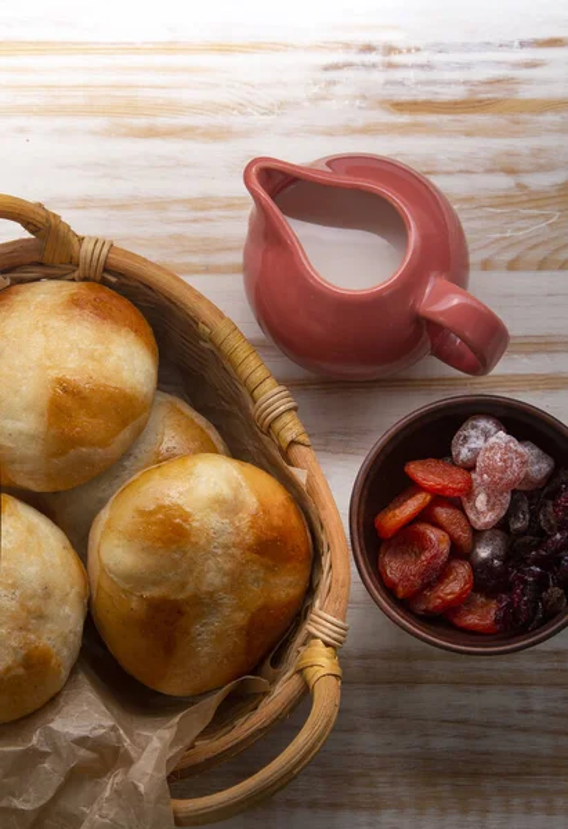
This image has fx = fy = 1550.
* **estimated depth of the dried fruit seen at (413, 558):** 69.0 cm
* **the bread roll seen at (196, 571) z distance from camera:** 63.0 cm
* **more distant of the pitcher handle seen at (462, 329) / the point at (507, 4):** the point at (507, 4)
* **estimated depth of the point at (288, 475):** 67.6 cm
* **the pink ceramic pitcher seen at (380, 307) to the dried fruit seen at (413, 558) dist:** 11.4 cm
